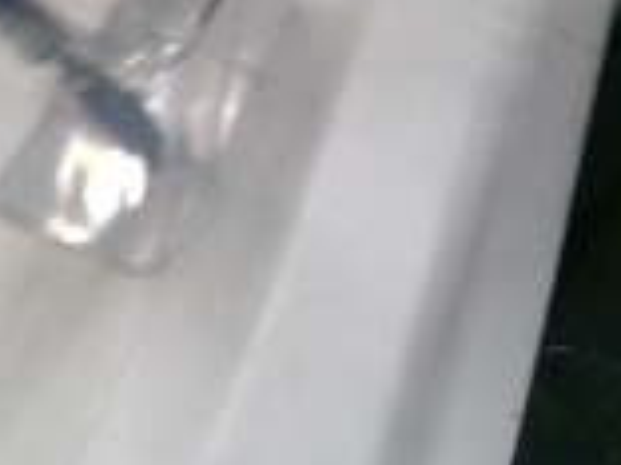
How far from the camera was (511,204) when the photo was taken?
0.943 ft

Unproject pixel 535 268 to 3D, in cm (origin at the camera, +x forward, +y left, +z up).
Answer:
(27.8, -7.0, -1.1)

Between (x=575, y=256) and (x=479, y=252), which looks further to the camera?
(x=575, y=256)

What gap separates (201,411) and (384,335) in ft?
0.189

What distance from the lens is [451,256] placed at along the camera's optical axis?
274mm

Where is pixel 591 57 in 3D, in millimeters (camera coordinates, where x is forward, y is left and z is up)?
(324, -104, 66)

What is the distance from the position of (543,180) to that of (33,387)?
0.175 metres

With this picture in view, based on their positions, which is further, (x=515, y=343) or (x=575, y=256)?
(x=575, y=256)

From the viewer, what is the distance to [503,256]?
277 mm

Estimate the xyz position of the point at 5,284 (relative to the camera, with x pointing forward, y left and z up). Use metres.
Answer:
(0.242, 0.087, -0.014)

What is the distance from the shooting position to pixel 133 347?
0.789 ft

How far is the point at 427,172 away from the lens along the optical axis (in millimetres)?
286

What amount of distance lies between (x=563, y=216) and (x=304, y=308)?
95 millimetres

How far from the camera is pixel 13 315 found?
23.9 cm

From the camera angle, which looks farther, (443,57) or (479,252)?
(443,57)

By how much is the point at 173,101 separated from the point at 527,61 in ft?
0.587

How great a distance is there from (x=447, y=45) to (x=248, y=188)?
0.323 feet

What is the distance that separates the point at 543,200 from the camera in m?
0.290

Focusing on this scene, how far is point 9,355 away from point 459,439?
126 millimetres

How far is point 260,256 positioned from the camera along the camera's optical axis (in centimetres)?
26.1

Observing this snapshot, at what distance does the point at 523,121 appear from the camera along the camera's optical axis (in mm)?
304
